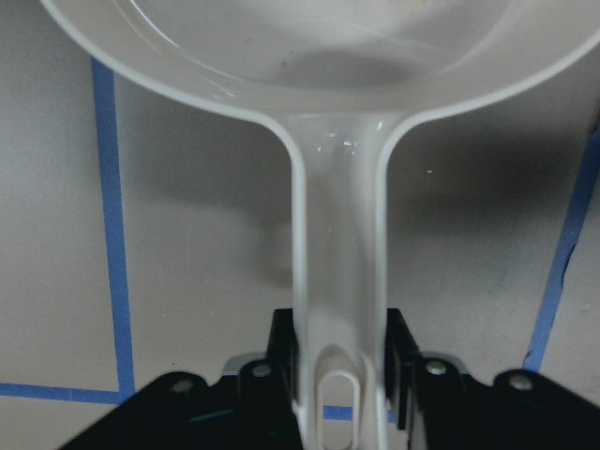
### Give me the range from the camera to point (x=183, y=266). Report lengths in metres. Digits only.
0.235

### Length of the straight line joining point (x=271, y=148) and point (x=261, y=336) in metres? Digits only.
0.106

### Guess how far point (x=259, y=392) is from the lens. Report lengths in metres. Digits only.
0.100

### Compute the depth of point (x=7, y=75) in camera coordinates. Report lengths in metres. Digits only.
0.204

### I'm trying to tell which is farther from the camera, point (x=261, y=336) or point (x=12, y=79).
point (x=261, y=336)

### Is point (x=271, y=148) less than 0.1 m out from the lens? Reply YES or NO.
NO

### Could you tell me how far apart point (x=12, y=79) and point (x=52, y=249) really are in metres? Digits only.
0.086

